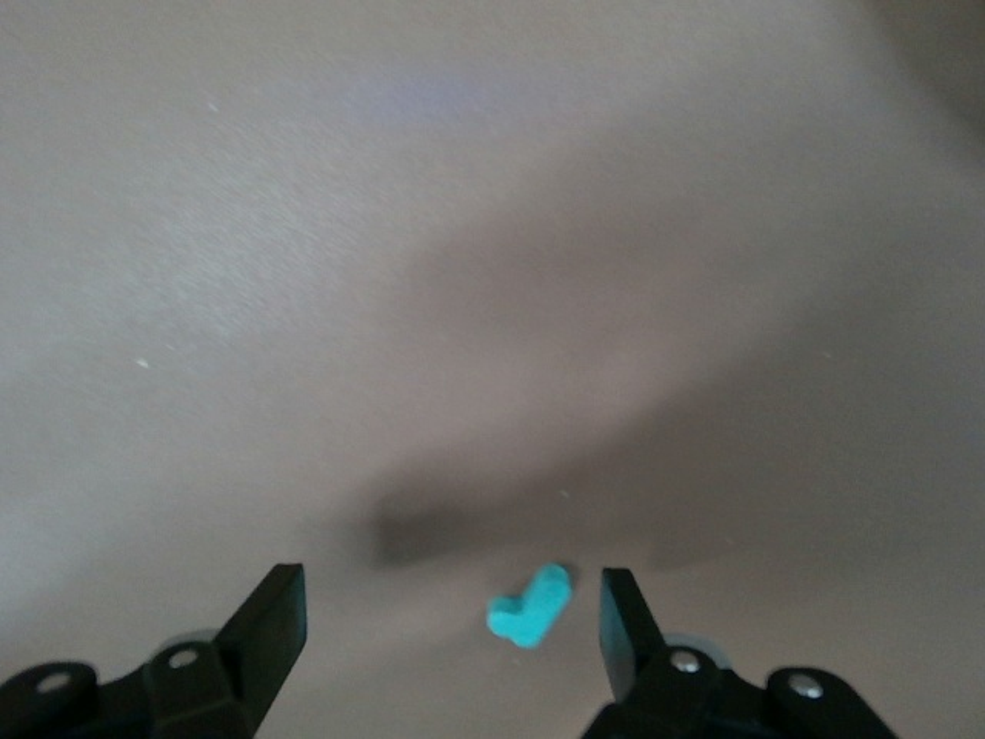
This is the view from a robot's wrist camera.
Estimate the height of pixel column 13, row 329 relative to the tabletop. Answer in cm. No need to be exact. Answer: 0 cm
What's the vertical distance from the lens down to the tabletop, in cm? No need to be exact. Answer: 16 cm
